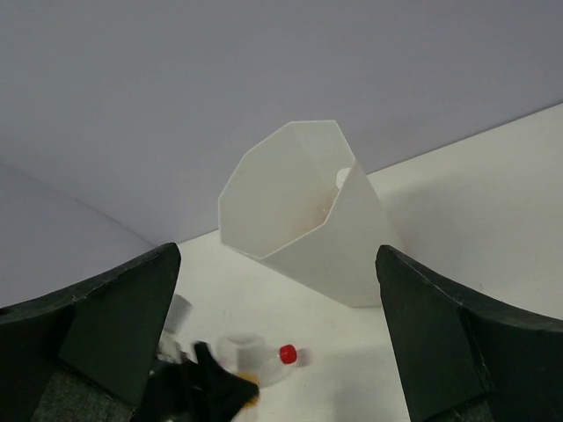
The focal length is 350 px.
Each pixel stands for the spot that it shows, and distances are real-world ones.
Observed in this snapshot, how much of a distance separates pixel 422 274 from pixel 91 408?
0.322ft

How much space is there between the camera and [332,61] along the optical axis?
0.55 meters

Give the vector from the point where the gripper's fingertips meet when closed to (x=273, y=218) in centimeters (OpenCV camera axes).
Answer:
(-2.1, -0.3, 41.4)

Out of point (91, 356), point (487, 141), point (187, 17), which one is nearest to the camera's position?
point (91, 356)

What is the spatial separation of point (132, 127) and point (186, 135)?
10.8cm

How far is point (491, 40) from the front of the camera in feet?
1.67

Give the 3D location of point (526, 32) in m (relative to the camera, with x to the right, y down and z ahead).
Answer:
(0.344, -0.255, 0.496)

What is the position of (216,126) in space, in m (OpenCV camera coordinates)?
(-0.143, -0.162, 0.680)

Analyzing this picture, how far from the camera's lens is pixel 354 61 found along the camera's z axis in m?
0.55

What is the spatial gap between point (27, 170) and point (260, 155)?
646 millimetres

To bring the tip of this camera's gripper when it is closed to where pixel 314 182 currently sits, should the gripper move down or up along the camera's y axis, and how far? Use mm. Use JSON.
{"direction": "up", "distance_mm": 63}

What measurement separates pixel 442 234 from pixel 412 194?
109mm

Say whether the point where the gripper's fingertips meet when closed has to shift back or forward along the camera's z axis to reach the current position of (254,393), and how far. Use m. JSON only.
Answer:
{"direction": "forward", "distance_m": 0.285}

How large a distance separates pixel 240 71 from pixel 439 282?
555mm

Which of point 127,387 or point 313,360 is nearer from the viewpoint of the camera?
point 127,387

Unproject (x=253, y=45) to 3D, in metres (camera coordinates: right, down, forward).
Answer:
(-0.056, -0.256, 0.538)

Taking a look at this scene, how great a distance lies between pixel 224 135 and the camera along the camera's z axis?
27.52 inches

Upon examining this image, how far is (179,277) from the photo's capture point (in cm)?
96.3

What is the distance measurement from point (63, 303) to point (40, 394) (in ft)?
0.06

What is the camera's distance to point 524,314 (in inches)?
3.02

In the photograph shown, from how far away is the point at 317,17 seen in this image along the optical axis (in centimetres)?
49.7

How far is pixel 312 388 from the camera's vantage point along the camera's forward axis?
581 millimetres

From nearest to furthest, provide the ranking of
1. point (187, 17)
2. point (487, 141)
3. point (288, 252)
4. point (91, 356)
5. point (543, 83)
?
point (91, 356), point (288, 252), point (187, 17), point (543, 83), point (487, 141)

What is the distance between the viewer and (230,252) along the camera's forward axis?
0.89m

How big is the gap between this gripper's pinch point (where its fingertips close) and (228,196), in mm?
376

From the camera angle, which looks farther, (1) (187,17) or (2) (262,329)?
(2) (262,329)

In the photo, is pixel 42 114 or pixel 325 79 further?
pixel 42 114
